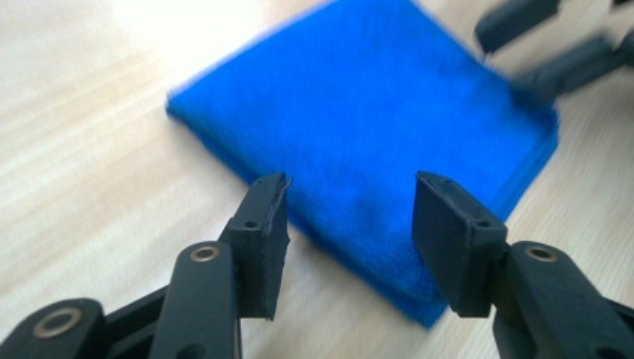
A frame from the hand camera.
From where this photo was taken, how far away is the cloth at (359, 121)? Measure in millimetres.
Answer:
153
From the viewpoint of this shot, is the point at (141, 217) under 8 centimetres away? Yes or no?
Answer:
no
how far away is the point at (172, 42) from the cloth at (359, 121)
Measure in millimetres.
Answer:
120
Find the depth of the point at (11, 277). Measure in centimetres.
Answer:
11.6
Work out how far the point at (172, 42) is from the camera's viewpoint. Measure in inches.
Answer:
7.3
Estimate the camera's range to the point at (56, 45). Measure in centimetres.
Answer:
17.3
